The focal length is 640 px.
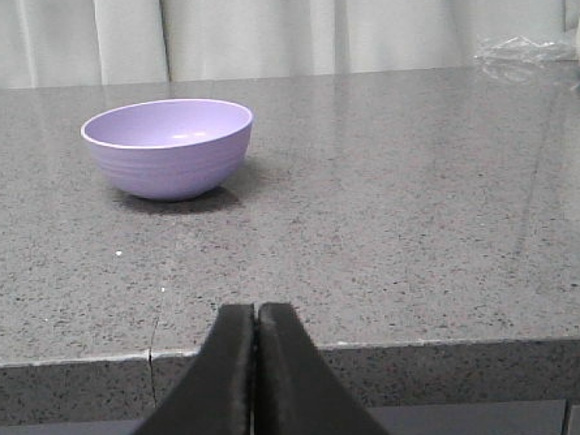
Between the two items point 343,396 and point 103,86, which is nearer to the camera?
point 343,396

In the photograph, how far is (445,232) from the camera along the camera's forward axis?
44.1 centimetres

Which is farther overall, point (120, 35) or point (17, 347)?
point (120, 35)

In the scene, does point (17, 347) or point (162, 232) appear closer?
point (17, 347)

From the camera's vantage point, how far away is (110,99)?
0.831 metres

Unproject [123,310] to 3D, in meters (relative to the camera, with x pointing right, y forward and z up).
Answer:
(-0.092, 0.362, -0.052)

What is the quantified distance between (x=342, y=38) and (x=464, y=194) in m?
0.479

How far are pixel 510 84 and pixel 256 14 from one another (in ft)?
1.122

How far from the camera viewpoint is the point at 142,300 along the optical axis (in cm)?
37.2

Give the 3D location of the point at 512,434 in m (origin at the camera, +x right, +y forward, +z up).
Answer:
(0.125, 0.386, -0.122)

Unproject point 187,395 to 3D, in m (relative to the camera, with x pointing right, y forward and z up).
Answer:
(-0.013, 0.085, -0.023)

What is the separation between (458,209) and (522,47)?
535 millimetres

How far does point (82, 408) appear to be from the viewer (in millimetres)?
334

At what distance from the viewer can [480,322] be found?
0.345 meters

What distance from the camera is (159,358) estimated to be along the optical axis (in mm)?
325

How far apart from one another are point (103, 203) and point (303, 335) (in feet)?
1.398

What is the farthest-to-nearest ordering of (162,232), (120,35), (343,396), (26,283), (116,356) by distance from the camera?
(120,35), (162,232), (26,283), (116,356), (343,396)

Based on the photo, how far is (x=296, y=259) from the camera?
0.414 metres

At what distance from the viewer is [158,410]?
0.083 metres

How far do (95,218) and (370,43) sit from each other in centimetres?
56.2

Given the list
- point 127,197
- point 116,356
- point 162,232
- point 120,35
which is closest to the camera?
point 116,356

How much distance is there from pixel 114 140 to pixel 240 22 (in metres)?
0.423

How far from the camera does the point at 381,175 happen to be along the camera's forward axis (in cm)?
54.9
